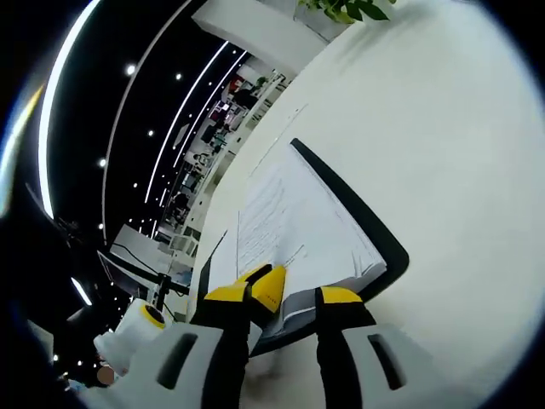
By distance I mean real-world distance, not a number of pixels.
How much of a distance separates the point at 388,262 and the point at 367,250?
1.8cm

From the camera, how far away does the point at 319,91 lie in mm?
374

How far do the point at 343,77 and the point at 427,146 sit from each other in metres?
0.306

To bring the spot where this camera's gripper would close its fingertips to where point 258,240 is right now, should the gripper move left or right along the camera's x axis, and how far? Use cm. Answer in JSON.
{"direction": "left", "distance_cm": 3.4}

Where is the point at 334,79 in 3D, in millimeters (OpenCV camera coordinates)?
(130, -308, 333)

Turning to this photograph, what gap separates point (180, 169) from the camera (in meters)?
5.277

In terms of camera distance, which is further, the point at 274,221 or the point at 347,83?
the point at 347,83

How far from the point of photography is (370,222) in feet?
0.417

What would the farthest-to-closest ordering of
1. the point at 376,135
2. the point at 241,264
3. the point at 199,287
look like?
the point at 199,287 > the point at 241,264 > the point at 376,135

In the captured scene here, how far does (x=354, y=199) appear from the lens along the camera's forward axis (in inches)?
5.94

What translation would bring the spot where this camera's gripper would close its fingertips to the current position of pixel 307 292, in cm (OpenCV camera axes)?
(1.8, 0.4, 0.5)

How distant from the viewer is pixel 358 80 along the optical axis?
23.8 centimetres

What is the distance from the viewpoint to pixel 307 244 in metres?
0.162

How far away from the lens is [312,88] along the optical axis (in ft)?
1.445

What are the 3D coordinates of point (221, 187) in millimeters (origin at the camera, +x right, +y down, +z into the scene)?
(-308, -116, 919)

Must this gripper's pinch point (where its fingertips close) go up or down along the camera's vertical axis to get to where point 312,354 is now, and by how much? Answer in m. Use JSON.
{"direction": "down", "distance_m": 0.055}

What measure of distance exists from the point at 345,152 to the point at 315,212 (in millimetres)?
84

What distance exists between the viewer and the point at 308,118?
1.130ft

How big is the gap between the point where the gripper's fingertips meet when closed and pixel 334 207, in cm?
8.3

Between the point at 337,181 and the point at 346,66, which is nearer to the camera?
the point at 337,181

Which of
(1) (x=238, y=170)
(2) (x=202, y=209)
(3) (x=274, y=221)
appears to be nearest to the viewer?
(3) (x=274, y=221)

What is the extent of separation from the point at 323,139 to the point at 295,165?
5.9 centimetres

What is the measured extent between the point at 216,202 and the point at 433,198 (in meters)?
0.845

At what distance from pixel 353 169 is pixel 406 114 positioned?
87 millimetres

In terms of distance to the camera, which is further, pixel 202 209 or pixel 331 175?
pixel 202 209

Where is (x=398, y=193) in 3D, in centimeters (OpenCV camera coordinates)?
(9.1, -1.2, 11.7)

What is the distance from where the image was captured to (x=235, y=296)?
3.52 inches
